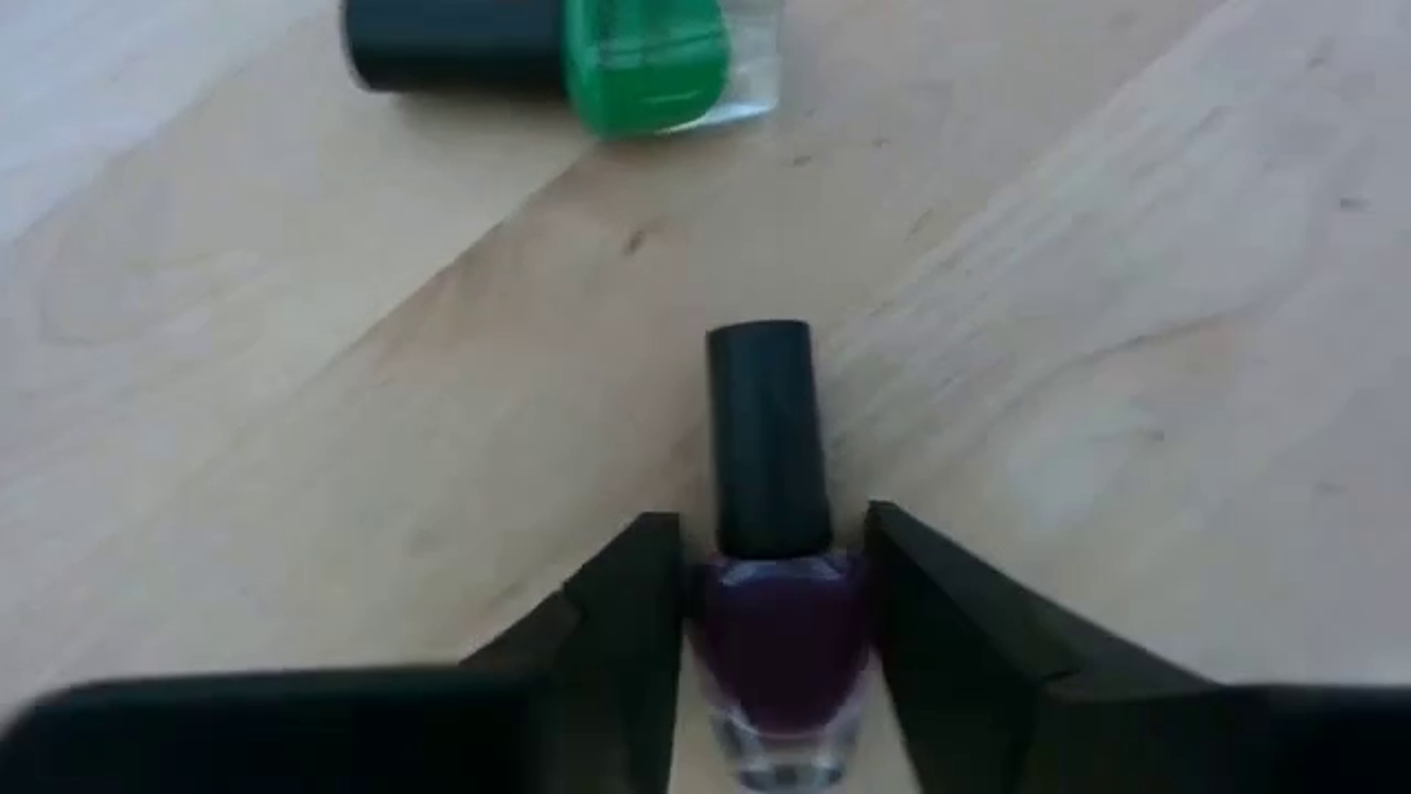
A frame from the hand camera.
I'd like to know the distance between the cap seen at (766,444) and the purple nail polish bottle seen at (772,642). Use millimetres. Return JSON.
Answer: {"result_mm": 23}
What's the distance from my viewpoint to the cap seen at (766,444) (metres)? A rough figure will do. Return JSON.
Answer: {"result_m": 0.09}
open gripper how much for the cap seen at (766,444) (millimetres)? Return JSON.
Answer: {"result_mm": 13}
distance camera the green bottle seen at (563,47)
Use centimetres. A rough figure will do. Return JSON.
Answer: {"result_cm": 9}
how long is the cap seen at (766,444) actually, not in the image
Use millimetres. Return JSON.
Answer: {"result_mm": 28}
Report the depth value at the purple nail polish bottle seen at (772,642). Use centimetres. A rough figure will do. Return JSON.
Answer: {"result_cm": 8}
